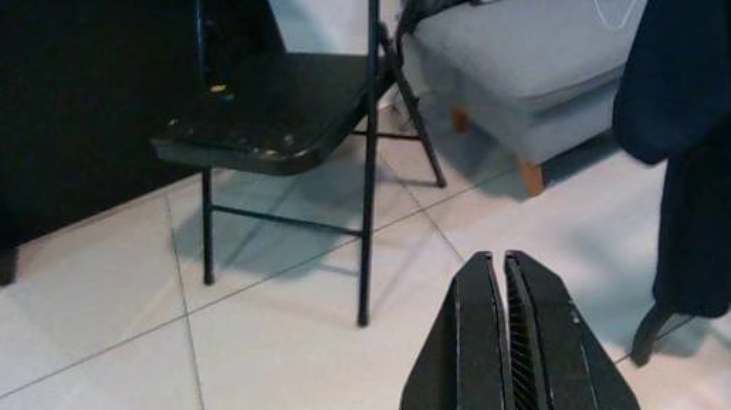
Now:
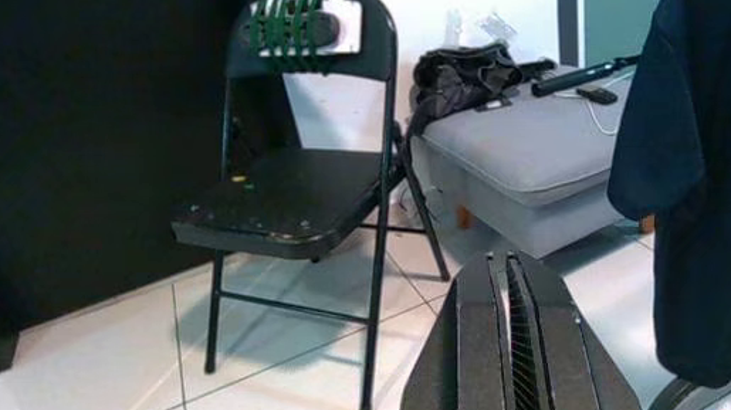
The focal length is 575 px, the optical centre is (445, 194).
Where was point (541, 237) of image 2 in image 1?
[540, 144]
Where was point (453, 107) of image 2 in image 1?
[445, 1]
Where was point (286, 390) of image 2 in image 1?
[284, 301]
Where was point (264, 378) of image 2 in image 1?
[263, 288]
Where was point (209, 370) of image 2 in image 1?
[208, 282]
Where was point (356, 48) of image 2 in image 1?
out of view
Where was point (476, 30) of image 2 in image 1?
out of view
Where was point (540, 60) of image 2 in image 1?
out of view
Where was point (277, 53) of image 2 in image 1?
out of view
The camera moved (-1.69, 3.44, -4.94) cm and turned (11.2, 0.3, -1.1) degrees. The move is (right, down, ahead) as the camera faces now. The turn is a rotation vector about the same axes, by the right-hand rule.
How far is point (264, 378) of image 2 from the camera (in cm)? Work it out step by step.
Match in image 1: (263, 288)
Lens distortion: small
Corrected for the turn = (263, 288) rotated by (-11.2, -0.3, 1.1) degrees = (247, 405)
Disparity in y = 405 - 378 = 27 px
Pixels from centre = 405 - 194 = 211 px
Depth = (focal length * move down - pixels from centre * move ahead) / disparity = (575 * 3.44 - 211 * (-4.94)) / 27 = (1978 - (-1042.34)) / 27 = 3020.34 / 27 = 111.9 cm
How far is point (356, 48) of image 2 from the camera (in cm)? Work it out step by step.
Match in image 1: out of view, so can't triangulate
Depth by eye ~ 101.2 cm
